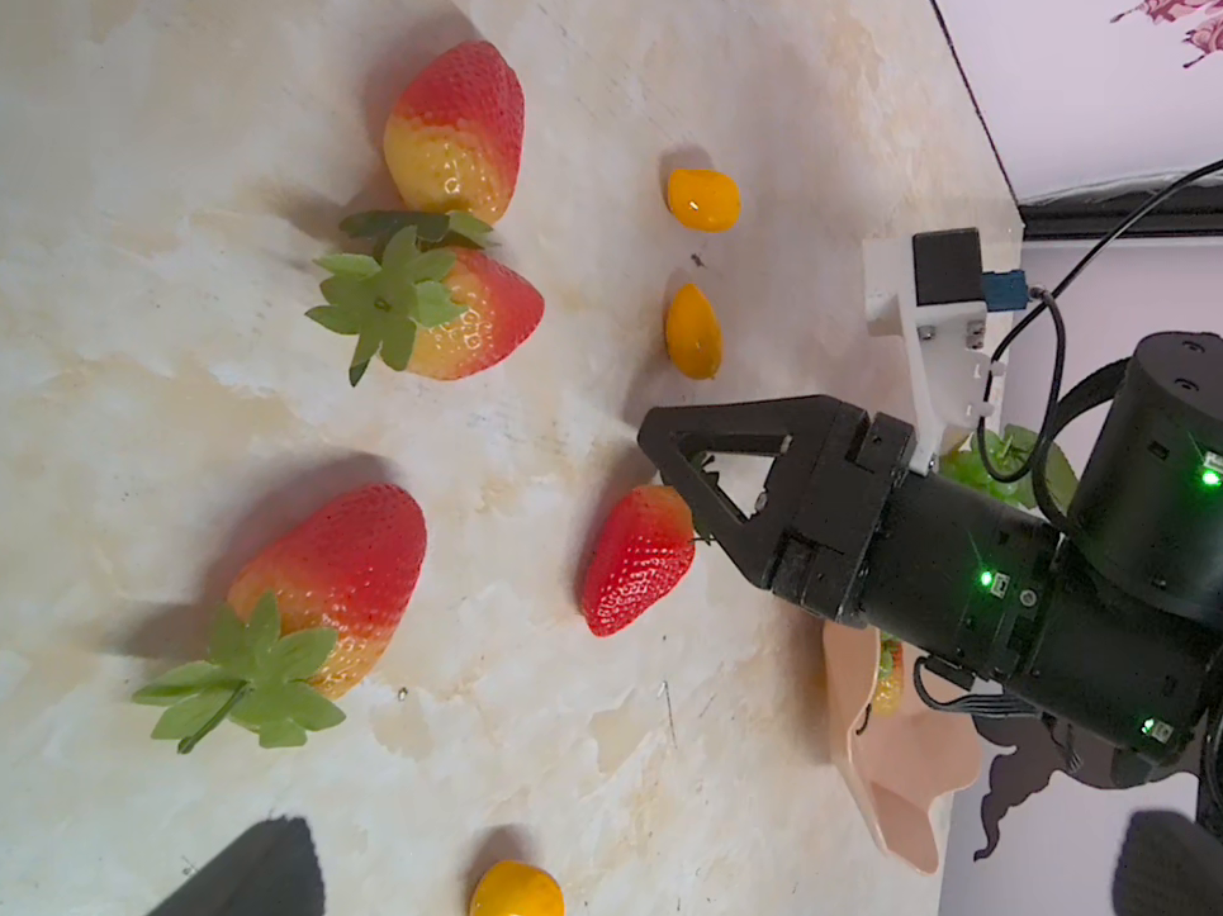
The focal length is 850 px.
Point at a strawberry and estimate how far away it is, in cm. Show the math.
Pixel: (643, 555)
Edges: (600, 528), (666, 593)
Span in pixels = √((666 - 600)² + (593 - 528)²) = 93 px
Real span ≈ 3.5 cm
Depth = focal length · real span / span in pixels = 850 · 3.5 / 93 = 32.0 cm
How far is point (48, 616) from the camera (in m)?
0.18
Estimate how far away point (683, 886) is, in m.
0.40
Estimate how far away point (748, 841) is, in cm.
45.0
